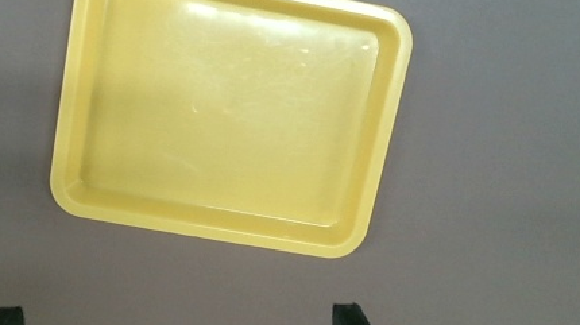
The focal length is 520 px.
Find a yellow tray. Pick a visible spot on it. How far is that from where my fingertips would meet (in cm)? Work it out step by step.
Where the fingertips would meet: pixel (179, 314), depth ≈ 16.4 cm
Yellow tray: pixel (229, 103), depth ≈ 55.1 cm
Forward = object depth - fingertip depth = 55.1 - 16.4 = 38.7 cm
Right of the fingertips ≈ 2.8 cm
Down from the fingertips ≈ -8.3 cm
Distance = √(forward² + right² + down²) = √(38.7² + 2.8² + (-8.3)²) = 39.7 cm
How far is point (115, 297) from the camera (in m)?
0.58
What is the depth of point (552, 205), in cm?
57.5
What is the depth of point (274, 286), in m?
0.59
